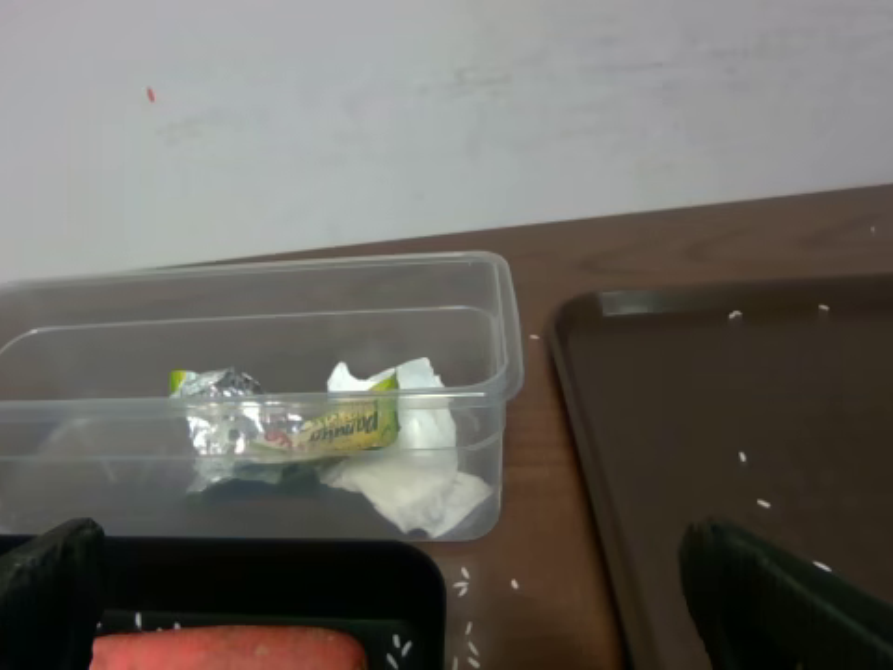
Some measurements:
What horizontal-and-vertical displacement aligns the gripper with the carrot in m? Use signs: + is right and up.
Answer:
[-0.038, -0.133]
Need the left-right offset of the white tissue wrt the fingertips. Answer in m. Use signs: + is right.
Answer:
+0.005
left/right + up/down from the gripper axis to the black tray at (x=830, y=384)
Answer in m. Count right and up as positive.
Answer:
[+0.258, -0.111]
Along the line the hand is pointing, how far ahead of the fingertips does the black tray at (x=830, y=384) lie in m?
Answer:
0.238
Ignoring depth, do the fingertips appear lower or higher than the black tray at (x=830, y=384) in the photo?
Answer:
lower
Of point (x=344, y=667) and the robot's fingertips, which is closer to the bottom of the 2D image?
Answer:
point (x=344, y=667)
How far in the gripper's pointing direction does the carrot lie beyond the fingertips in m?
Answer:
0.083
